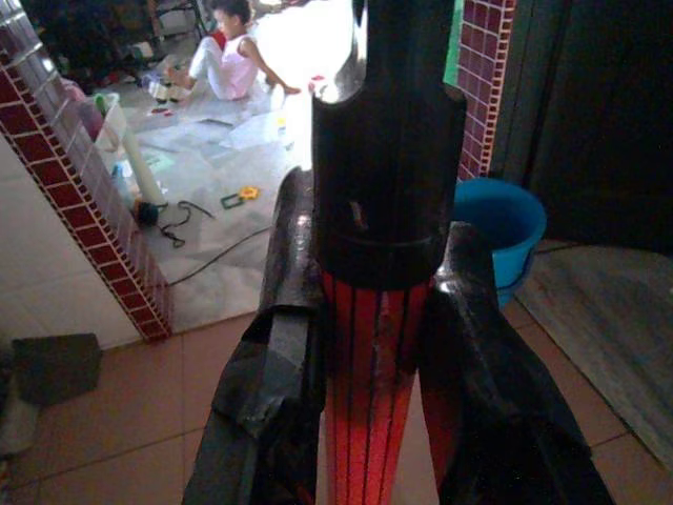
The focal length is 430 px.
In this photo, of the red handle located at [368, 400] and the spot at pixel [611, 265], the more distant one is the spot at pixel [611, 265].
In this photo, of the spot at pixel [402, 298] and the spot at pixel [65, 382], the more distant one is the spot at pixel [65, 382].
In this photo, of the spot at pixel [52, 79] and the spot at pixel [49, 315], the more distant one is the spot at pixel [49, 315].
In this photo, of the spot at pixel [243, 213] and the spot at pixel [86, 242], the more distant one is the spot at pixel [243, 213].
